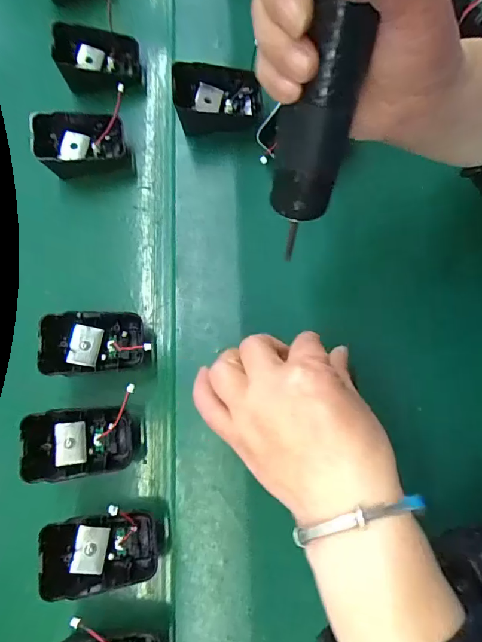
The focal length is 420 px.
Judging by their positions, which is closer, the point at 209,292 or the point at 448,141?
the point at 448,141

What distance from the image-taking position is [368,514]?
18.0 centimetres

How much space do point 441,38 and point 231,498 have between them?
0.27 metres

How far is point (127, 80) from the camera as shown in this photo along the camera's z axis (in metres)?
0.36

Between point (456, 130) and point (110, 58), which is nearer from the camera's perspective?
point (456, 130)

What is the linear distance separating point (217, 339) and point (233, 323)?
0.02 metres

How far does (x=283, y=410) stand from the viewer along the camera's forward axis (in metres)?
0.20

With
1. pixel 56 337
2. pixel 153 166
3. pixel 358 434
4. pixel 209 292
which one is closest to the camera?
pixel 358 434

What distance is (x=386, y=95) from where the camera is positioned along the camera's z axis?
182mm

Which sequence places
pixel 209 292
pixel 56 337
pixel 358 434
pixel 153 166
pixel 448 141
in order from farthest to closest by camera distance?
pixel 153 166
pixel 209 292
pixel 56 337
pixel 448 141
pixel 358 434

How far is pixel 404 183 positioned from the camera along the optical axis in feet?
0.97

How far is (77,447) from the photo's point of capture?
286mm

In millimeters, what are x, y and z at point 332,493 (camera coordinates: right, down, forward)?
(41, 77, 187)

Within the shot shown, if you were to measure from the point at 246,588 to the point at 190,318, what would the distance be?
187mm

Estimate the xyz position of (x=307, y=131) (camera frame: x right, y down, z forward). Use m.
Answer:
(0.031, -0.087, 0.191)

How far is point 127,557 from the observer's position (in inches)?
10.93

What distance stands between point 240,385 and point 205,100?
0.23m

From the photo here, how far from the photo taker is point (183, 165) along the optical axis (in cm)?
34.0

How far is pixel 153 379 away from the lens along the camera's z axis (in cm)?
31.7

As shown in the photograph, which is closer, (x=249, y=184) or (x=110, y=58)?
(x=249, y=184)

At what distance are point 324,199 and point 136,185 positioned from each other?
19.3cm

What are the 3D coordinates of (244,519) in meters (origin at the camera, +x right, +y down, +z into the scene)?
(0.002, 0.133, 0.280)

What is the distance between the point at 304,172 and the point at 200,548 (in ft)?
0.80
